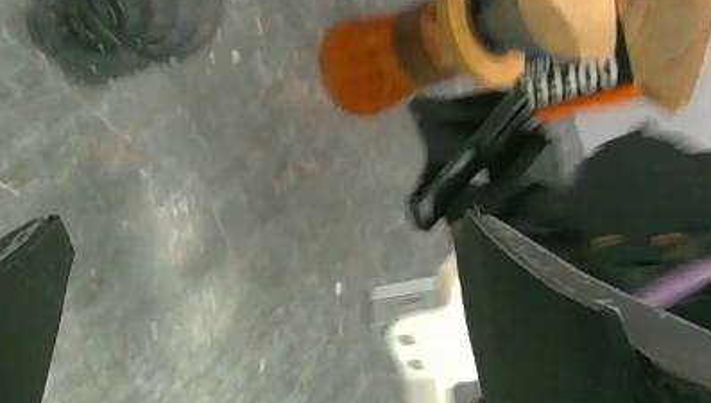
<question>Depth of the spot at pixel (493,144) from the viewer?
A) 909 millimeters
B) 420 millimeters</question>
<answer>B)</answer>
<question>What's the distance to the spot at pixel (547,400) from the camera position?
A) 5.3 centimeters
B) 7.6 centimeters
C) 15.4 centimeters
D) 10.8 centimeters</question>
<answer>D)</answer>
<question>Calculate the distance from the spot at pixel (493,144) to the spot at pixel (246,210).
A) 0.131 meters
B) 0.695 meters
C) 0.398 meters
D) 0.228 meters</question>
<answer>D)</answer>
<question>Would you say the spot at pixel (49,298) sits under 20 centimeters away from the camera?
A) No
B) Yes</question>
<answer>B)</answer>
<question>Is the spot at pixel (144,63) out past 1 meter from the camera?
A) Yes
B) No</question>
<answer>B)</answer>
